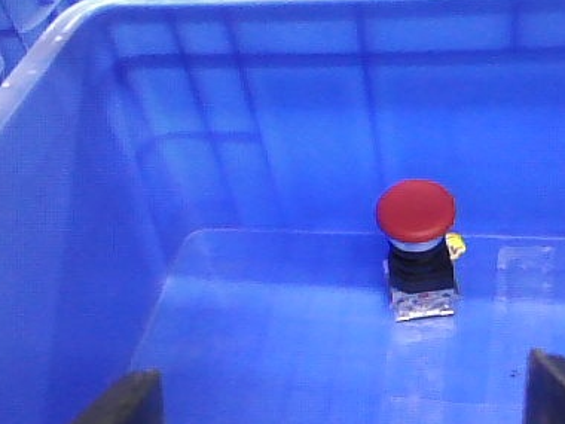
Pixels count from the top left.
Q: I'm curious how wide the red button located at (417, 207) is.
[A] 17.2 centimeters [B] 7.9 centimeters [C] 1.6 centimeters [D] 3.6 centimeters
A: [D] 3.6 centimeters
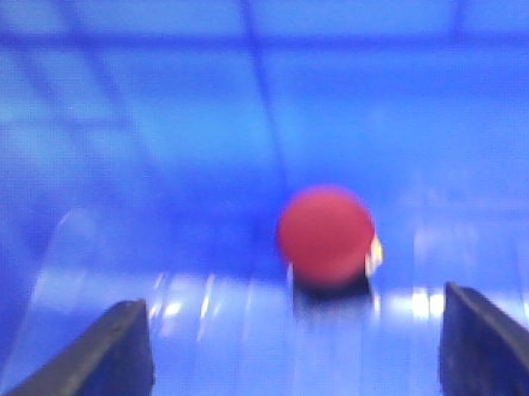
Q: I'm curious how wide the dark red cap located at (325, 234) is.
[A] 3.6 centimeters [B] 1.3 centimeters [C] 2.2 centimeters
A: [A] 3.6 centimeters
